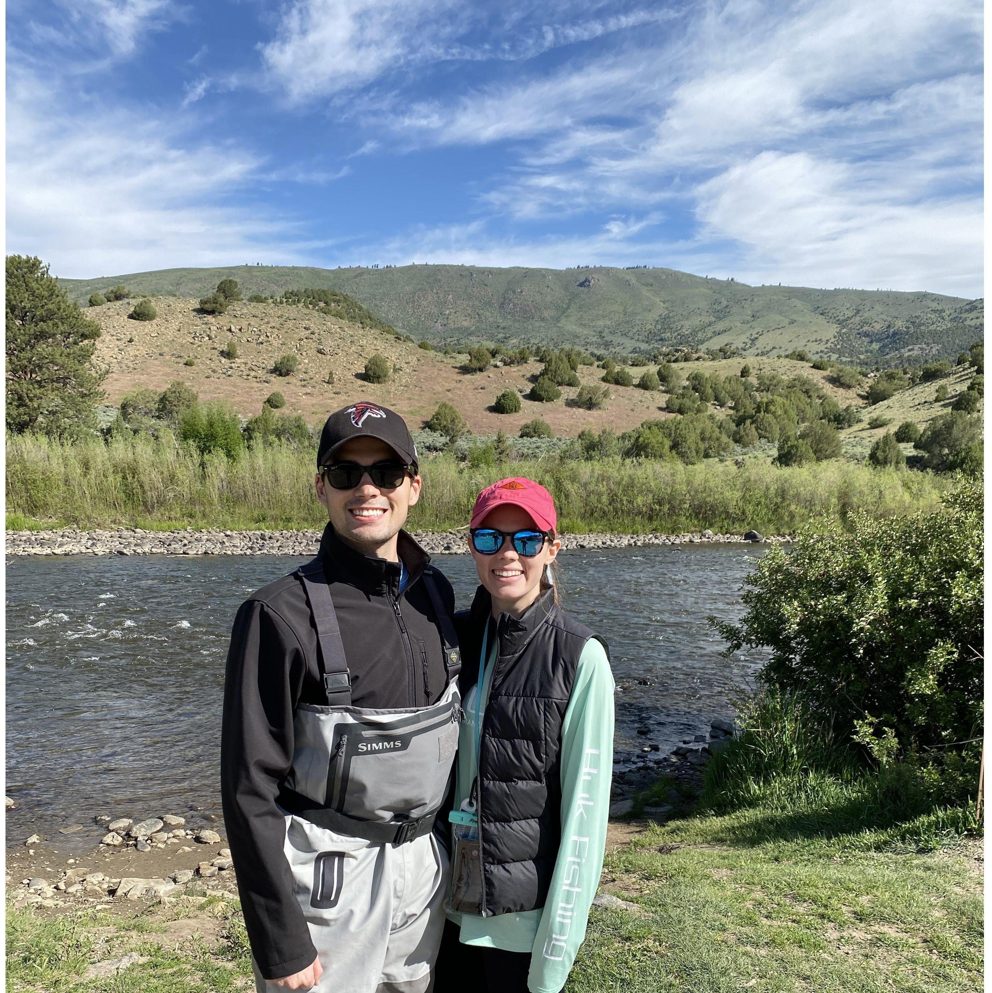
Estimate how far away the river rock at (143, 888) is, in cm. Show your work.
Edges: (116, 889), (179, 890)
True size ≈ 37.2 cm
Size in pixels = √((179 - 116)² + (890 - 889)²) = 63 px
Focal length ≈ 770 px
Distance = focal length × true size / size in pixels = 770 × 37.2 / 63 = 454.7 cm
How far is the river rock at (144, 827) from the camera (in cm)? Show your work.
Edges: (130, 836), (162, 820)
True size ≈ 25.5 cm
Size in pixels = √((162 - 130)² + (836 - 820)²) = 36 px
Distance = focal length × true size / size in pixels = 770 × 25.5 / 36 = 545.4 cm
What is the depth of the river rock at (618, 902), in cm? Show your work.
Edges: (592, 901), (640, 909)
True size ≈ 24.2 cm
Size in pixels = √((640 - 592)² + (909 - 901)²) = 49 px
Distance = focal length × true size / size in pixels = 770 × 24.2 / 49 = 380.3 cm
